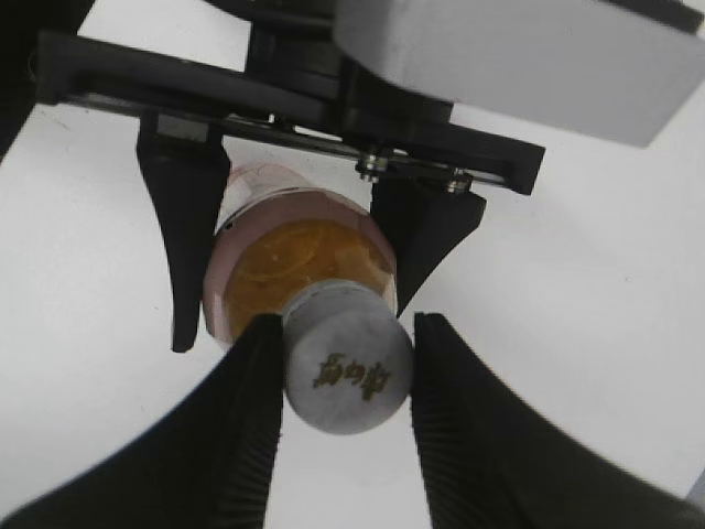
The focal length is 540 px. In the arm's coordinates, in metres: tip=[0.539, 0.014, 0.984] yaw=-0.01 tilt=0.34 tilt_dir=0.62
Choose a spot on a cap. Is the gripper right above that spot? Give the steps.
Cap: at (349, 374)
Where the gripper would land: (349, 357)
Error right in the image ≈ -0.002 m
Error up in the image ≈ 0.001 m
Image right, in the arm's axes = (cos(yaw), sin(yaw)) = (cos(-0.01), sin(-0.01)) = (1.000, -0.010)
Image up, in the arm's axes = (-sin(yaw), cos(yaw)) = (0.010, 1.000)
Move = error right * image right + error up * image up = -0.002 * (1.000, -0.010) + 0.001 * (0.010, 1.000) = (-0.002, 0.001) m
Target = tip + move = (0.539, 0.014) + (-0.002, 0.001) = (0.537, 0.015) m
Distance to move = sqrt((-0.002)^2 + 0.001^2) = 0.002 m
Lined up (within 0.02 m)? 0.002 < 0.02, so yes
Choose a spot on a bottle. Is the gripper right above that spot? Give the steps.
Bottle: at (289, 263)
Where the gripper would land: (349, 357)
Error right in the image ≈ -0.007 m
Error up in the image ≈ 0.014 m
Image right, in the arm's axes = (cos(yaw), sin(yaw)) = (cos(-0.01), sin(-0.01)) = (1.000, -0.010)
Image up, in the arm's axes = (-sin(yaw), cos(yaw)) = (0.010, 1.000)
Move = error right * image right + error up * image up = -0.007 * (1.000, -0.010) + 0.014 * (0.010, 1.000) = (-0.007, 0.014) m
Target = tip + move = (0.539, 0.014) + (-0.007, 0.014) = (0.532, 0.028) m
Distance to move = sqrt((-0.007)^2 + 0.014^2) = 0.016 m
Lined up (within 0.02 m)? 0.016 < 0.02, so yes
